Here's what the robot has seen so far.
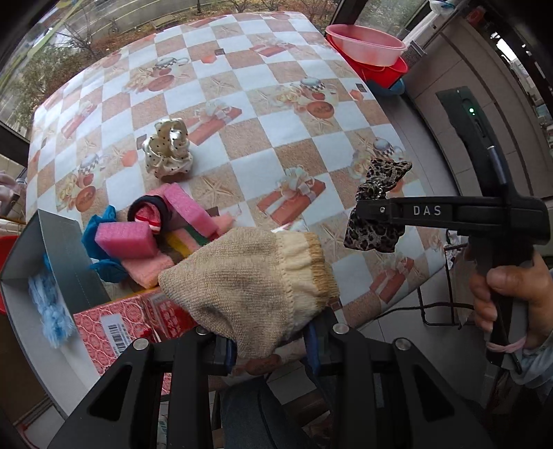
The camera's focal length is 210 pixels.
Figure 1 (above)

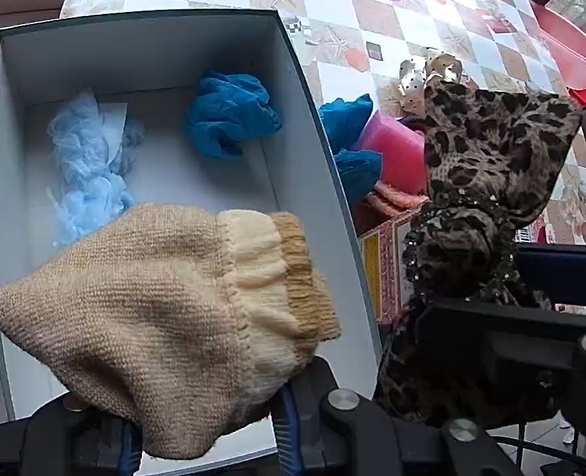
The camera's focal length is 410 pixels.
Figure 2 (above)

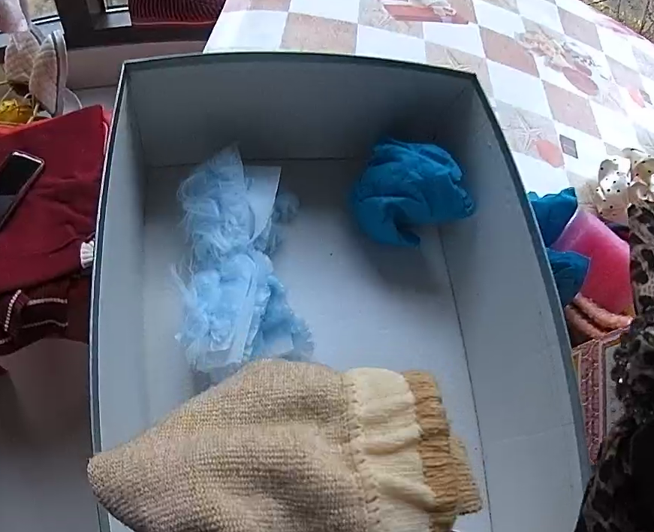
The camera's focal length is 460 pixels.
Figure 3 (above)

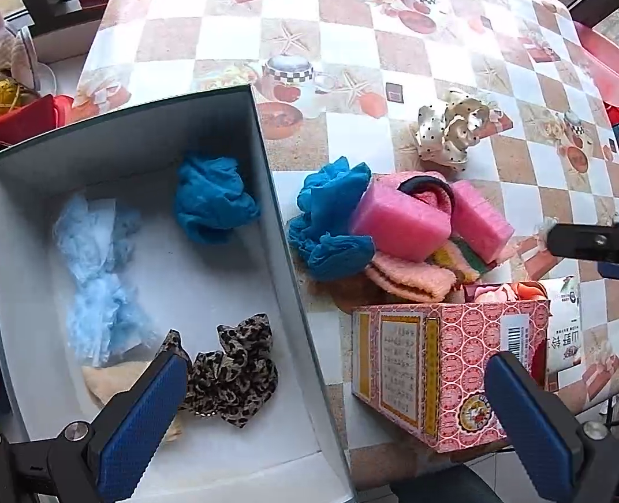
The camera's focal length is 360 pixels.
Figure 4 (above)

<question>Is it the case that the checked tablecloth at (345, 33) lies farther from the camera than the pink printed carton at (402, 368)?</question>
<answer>Yes</answer>
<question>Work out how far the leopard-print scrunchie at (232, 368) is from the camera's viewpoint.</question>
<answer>226 millimeters</answer>
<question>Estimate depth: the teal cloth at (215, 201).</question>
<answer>225 millimeters</answer>
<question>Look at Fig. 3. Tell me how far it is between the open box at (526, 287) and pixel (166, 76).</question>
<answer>222 millimeters</answer>
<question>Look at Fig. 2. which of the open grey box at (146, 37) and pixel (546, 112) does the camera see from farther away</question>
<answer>The open grey box at (146, 37)</answer>
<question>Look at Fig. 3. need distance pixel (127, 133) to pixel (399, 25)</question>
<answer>311 millimeters</answer>
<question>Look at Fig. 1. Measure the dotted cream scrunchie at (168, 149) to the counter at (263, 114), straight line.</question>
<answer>156 millimeters</answer>
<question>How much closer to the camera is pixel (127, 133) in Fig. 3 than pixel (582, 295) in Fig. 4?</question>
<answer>132 millimeters</answer>
